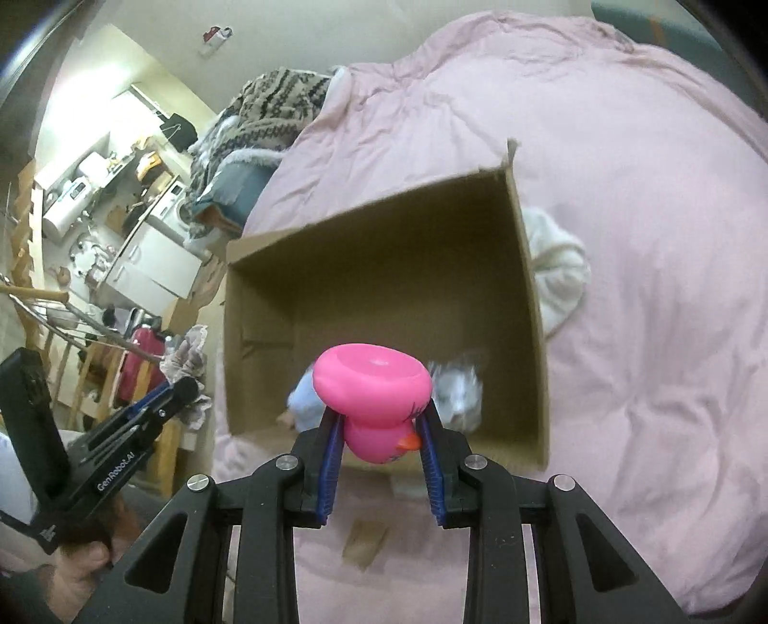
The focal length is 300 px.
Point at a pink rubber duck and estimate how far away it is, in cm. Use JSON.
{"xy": [371, 385], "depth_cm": 9.8}
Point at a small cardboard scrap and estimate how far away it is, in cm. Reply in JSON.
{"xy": [366, 544], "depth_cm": 21.7}
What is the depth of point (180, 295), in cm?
223.1
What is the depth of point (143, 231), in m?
1.884
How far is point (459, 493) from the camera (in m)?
0.070
